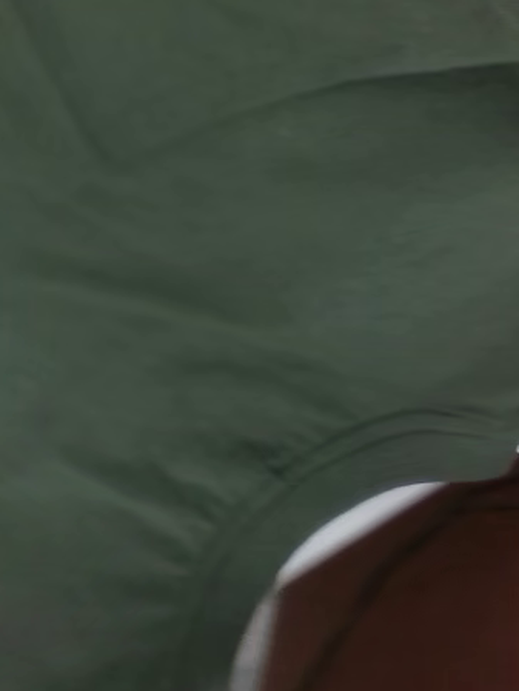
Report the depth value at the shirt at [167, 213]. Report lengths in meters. 0.269 m
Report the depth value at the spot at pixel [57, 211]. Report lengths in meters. 0.276 m
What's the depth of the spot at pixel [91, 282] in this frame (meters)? 0.285 m
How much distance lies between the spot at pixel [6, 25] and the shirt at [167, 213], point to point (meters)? 0.066 m
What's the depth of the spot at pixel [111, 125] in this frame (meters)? 0.258 m
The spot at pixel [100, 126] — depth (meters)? 0.259 m
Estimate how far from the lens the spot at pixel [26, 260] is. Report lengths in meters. 0.286 m
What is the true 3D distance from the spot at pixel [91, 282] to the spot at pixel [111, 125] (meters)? 0.051 m
